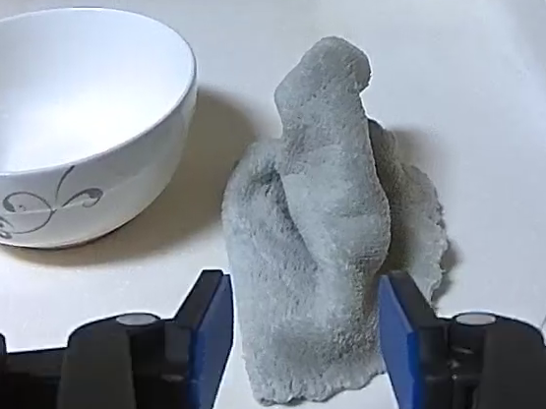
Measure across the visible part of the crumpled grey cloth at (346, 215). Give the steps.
Real span ~ 10.8 cm
Opposite edges: (223, 235), (439, 201)
Span in pixels = sqrt((439 - 223)**2 + (235 - 201)**2) = 219 px
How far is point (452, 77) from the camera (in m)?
0.506
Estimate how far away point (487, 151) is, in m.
0.431
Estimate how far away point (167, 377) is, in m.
0.089
